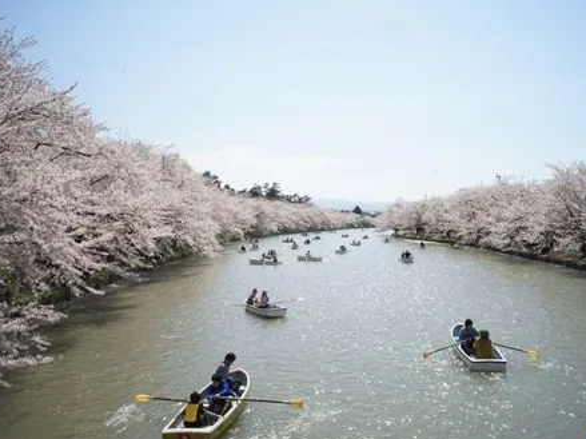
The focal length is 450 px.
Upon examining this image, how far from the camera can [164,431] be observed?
1047 centimetres

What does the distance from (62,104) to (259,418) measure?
12716mm

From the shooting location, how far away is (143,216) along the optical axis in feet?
86.6

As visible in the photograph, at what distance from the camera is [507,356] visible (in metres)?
16.9

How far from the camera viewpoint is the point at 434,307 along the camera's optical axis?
85.7 ft

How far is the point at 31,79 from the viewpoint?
17724 mm

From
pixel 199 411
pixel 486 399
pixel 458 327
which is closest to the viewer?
pixel 199 411

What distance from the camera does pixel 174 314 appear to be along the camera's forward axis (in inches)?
959

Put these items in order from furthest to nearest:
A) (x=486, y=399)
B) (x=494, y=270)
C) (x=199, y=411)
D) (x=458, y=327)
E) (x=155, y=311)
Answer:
(x=494, y=270) → (x=155, y=311) → (x=458, y=327) → (x=486, y=399) → (x=199, y=411)

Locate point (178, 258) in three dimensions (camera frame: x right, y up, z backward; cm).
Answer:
(-1225, -417, -4923)

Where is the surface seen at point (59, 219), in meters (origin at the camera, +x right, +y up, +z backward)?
(-6.64, -0.01, -13.27)

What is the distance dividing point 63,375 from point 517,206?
5307 centimetres

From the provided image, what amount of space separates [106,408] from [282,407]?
16.2ft

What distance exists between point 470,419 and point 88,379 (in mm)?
11877

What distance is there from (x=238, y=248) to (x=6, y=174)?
52.2 metres

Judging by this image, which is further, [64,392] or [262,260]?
[262,260]

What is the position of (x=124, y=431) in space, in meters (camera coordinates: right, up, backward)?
(-4.21, -5.34, -11.57)

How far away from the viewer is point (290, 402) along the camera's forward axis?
1251 cm

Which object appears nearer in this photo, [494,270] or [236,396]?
[236,396]

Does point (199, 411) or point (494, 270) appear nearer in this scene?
point (199, 411)

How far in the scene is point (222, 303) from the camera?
2733cm

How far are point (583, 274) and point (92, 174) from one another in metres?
38.0

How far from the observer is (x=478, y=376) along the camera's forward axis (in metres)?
14.9
